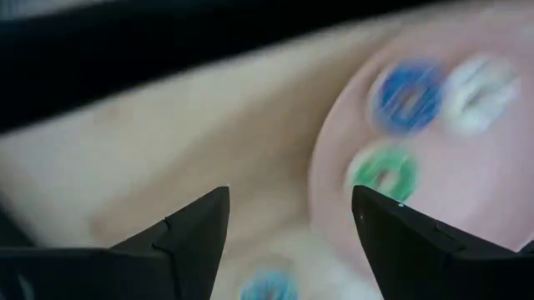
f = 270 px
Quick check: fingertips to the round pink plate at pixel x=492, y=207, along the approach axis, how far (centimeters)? 10.7 cm
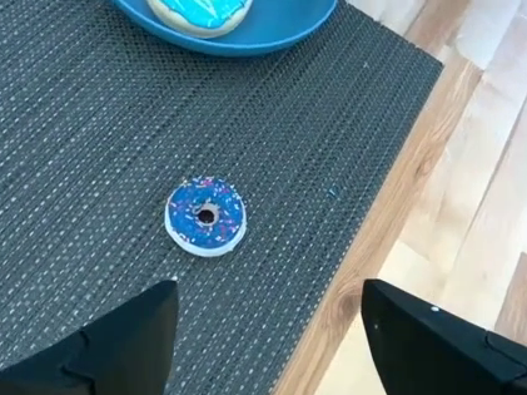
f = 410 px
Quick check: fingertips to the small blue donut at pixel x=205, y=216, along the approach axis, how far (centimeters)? 14.4 cm
